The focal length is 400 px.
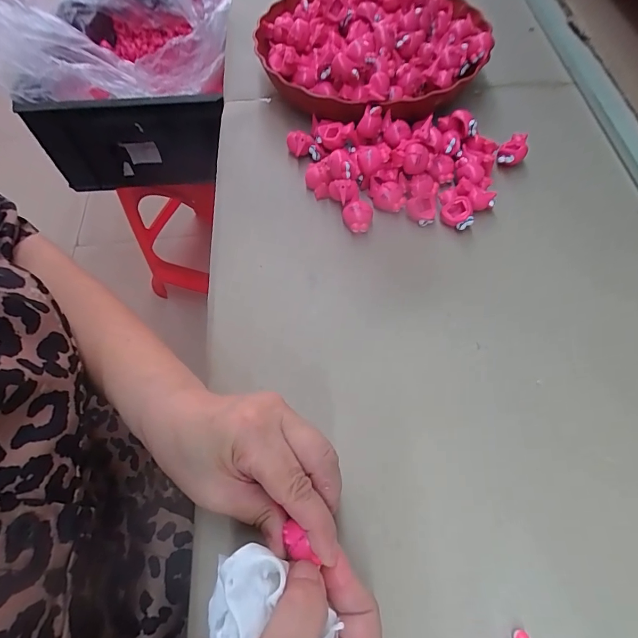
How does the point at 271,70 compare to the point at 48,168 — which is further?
the point at 48,168

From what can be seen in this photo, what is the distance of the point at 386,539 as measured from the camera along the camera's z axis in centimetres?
23.9

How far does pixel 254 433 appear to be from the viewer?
0.642ft

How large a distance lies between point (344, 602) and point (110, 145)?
77.3 centimetres

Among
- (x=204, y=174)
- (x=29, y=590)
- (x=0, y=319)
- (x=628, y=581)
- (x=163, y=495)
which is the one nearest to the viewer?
(x=29, y=590)

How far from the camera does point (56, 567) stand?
0.18 meters

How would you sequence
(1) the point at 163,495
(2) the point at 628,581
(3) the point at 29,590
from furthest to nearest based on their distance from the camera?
(1) the point at 163,495, (2) the point at 628,581, (3) the point at 29,590

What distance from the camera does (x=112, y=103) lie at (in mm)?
632

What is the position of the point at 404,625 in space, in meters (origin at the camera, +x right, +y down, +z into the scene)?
(0.047, 0.168, 0.219)

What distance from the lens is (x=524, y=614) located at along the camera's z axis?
8.66 inches

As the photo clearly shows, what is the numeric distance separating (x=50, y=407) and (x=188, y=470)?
75mm

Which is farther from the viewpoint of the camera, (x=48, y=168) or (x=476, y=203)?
(x=48, y=168)

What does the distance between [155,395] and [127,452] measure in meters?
0.13

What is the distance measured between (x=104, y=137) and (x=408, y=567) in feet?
2.52

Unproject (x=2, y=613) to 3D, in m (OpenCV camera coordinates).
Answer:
(-0.117, 0.109, 0.148)

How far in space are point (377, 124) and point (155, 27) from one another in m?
0.99

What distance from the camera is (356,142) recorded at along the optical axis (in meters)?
0.38

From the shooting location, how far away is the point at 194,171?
71.7 cm

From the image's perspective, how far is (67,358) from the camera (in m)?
0.22

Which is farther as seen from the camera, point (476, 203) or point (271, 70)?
point (271, 70)

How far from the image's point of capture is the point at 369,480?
0.25m

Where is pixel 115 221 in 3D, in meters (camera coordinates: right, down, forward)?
(-0.535, -0.257, 1.052)

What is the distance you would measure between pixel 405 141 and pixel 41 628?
15.48 inches
